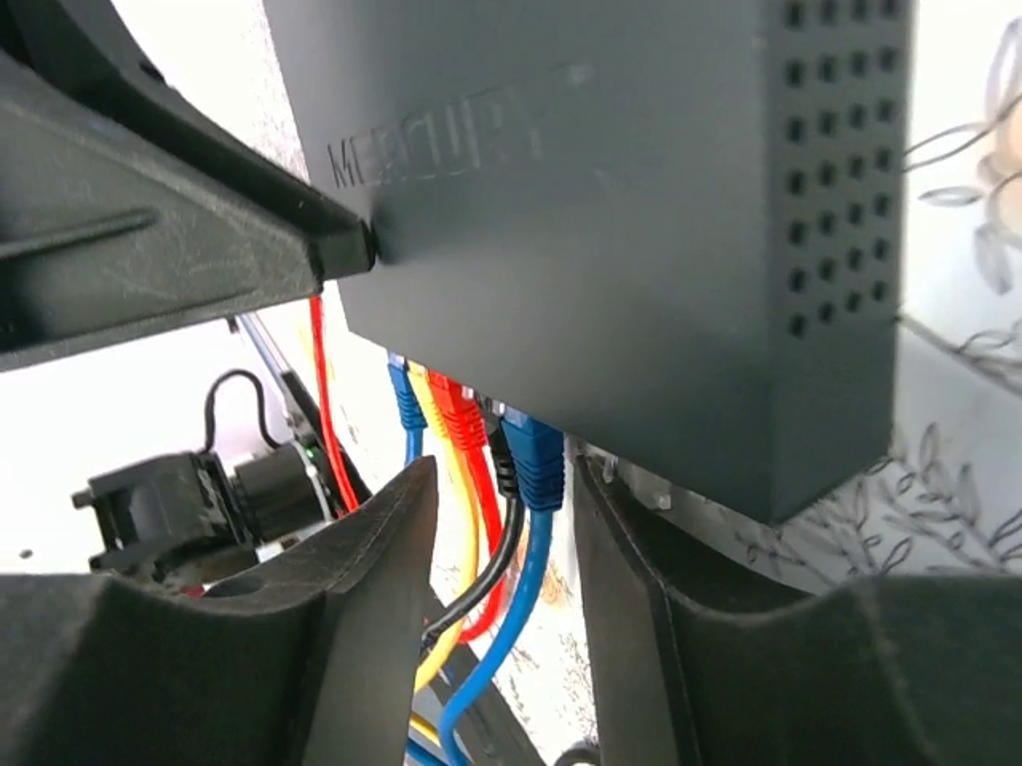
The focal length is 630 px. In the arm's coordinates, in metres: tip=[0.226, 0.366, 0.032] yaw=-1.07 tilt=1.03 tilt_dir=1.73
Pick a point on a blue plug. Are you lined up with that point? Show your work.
Blue plug: pixel (537, 461)
Where the gripper would land if it went straight down: (517, 465)
Gap right in the picture ≈ 0.006 m
Gap up in the picture ≈ 0.006 m
Picture right, in the arm's axes = (cos(yaw), sin(yaw)) = (cos(-1.07), sin(-1.07)) = (0.480, -0.877)
Picture up, in the arm's axes = (-sin(yaw), cos(yaw)) = (0.877, 0.480)
Move = gap right * picture right + gap up * picture up = 0.006 * (0.480, -0.877) + 0.006 * (0.877, 0.480) = (0.008, -0.002) m
Target = tip + move = (0.226, 0.366) + (0.008, -0.002) = (0.234, 0.364) m
Length of the move = sqrt(0.008^2 + (-0.002)^2) = 0.008 m
Lined up (within 0.02 m)? 0.008 < 0.02, so yes
